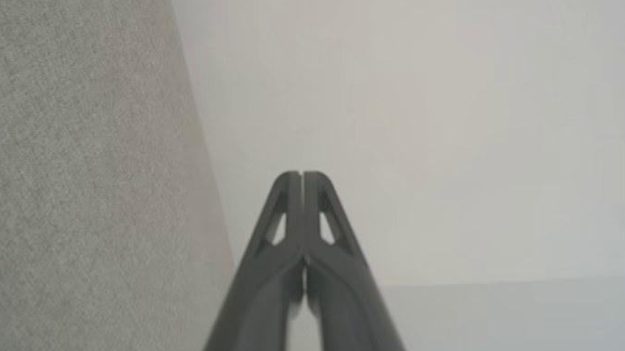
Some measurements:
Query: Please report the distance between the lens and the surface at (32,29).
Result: roughly 18.8 centimeters
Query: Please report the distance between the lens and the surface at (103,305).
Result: roughly 23.9 centimeters
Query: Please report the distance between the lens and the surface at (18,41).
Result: roughly 18.1 centimeters
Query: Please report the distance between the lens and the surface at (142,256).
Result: roughly 27.7 centimeters
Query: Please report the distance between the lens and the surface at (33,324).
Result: roughly 19.3 centimeters
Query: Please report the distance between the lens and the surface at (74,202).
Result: roughly 21.8 centimeters
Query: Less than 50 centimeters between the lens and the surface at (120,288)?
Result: yep
